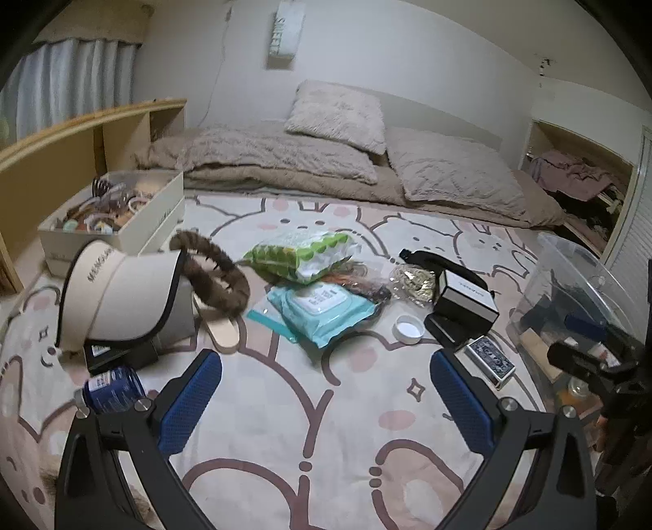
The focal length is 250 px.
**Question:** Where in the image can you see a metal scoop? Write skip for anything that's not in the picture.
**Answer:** skip

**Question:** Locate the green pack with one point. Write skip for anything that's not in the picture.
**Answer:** (306, 255)

